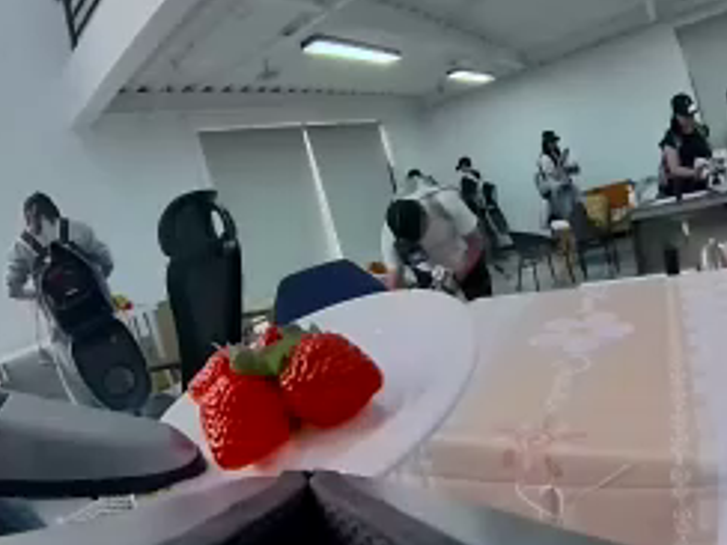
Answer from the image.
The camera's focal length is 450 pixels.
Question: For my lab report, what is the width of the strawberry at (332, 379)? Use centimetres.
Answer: about 3 cm

